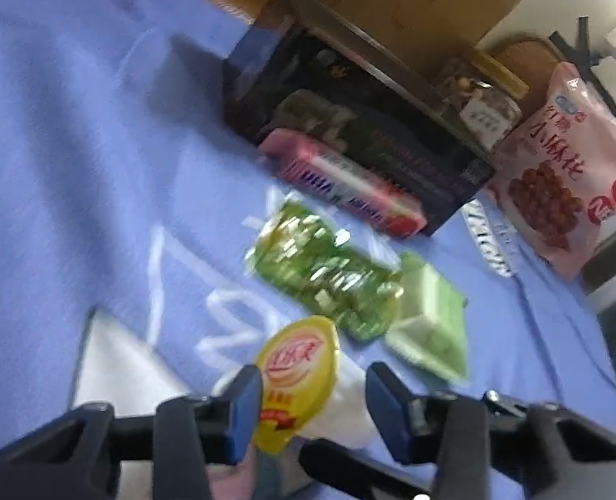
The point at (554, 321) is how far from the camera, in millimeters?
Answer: 452 mm.
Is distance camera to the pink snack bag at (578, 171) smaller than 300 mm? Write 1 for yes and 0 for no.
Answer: 0
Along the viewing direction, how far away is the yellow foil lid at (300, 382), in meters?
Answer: 0.138 m.
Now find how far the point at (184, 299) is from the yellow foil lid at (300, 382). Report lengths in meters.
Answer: 0.063 m.
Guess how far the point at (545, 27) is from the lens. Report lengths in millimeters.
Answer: 502 mm.
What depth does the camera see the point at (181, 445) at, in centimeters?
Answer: 7.7 cm.
